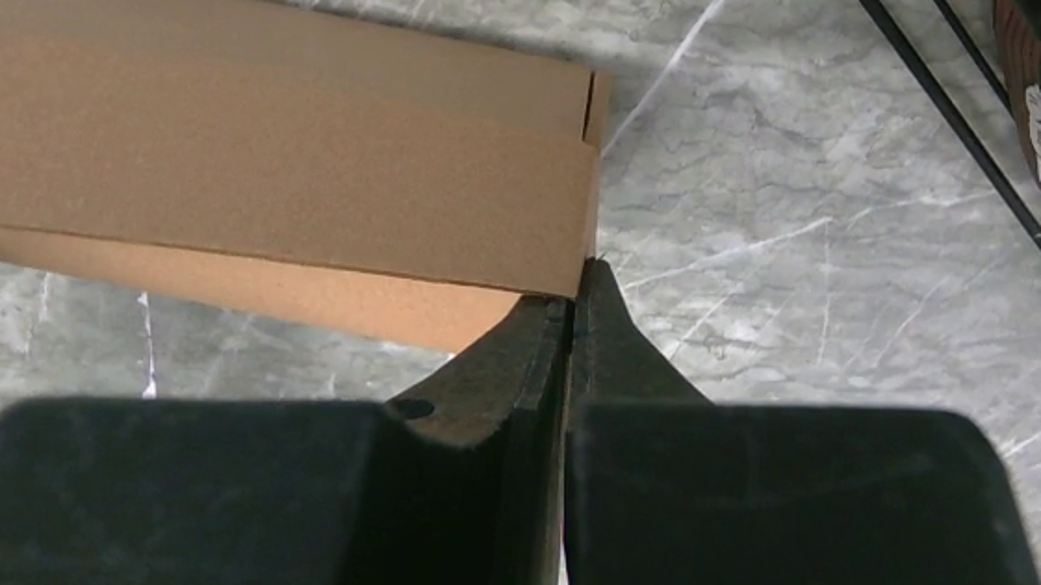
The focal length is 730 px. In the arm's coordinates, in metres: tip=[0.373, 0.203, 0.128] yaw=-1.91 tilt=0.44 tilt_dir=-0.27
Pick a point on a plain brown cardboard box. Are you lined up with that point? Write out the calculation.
Plain brown cardboard box: pixel (210, 147)
Spot straight below the gripper: (601, 101)
Error right in the picture: about -0.072 m
Error up in the picture: about 0.026 m, ignoring height (the point only appears below the landing spot because of the viewpoint)
Picture right, in the arm's axes = (cos(yaw), sin(yaw)) = (cos(-1.91), sin(-1.91)) = (-0.333, -0.943)
Picture up, in the arm's axes = (-sin(yaw), cos(yaw)) = (0.943, -0.333)
Move = error right * picture right + error up * picture up = -0.072 * (-0.333, -0.943) + 0.026 * (0.943, -0.333) = (0.048, 0.059) m
Target = tip + move = (0.373, 0.203) + (0.048, 0.059) = (0.421, 0.262) m
Distance to move = sqrt(0.048^2 + 0.059^2) = 0.076 m
Lined up (within 0.02 m)? 0.076 >= 0.02, so no
